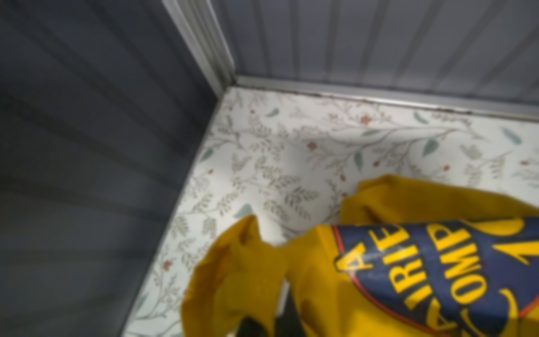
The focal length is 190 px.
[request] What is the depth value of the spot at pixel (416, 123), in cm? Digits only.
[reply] 28.3
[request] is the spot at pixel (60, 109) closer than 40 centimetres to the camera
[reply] yes
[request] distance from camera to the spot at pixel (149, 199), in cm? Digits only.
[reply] 29.9
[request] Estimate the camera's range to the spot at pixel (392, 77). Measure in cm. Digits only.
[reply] 31.5
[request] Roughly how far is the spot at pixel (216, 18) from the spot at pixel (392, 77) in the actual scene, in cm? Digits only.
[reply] 30.6
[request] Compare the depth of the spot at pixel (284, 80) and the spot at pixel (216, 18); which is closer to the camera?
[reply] spot at pixel (216, 18)
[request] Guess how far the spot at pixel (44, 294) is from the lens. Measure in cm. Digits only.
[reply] 19.5
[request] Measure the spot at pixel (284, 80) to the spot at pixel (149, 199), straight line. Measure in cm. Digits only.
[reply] 32.0
